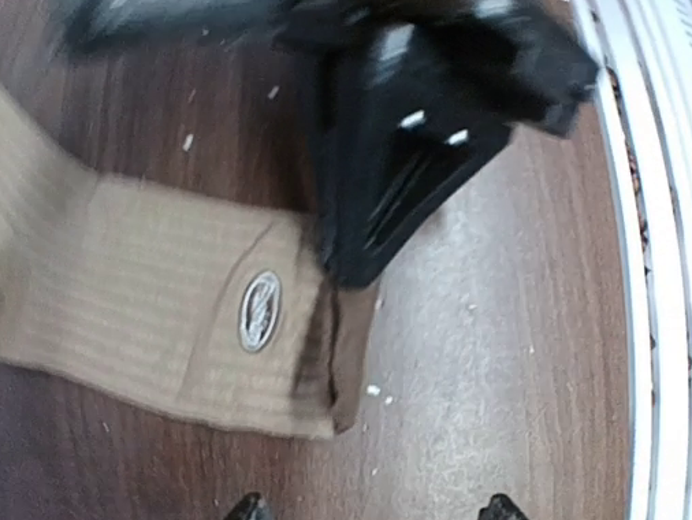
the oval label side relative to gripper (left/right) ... Left.
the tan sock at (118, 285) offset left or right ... Left: 10 cm.
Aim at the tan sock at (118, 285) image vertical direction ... Up.
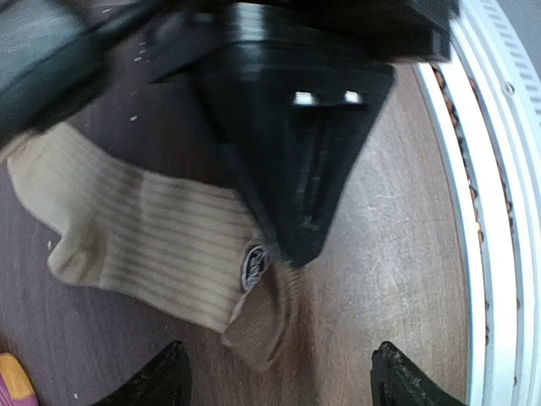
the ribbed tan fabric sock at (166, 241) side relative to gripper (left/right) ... Left.
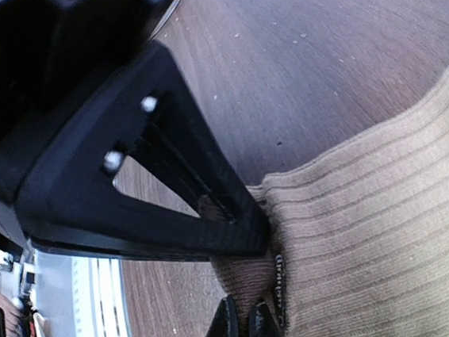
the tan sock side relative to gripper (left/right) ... Right.
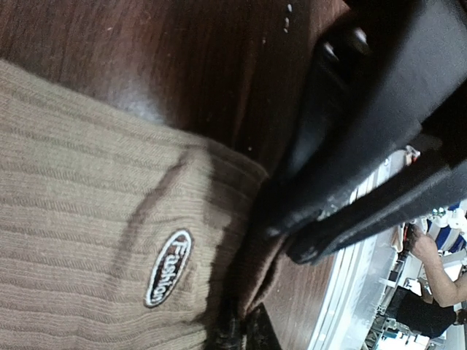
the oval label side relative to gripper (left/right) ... Left.
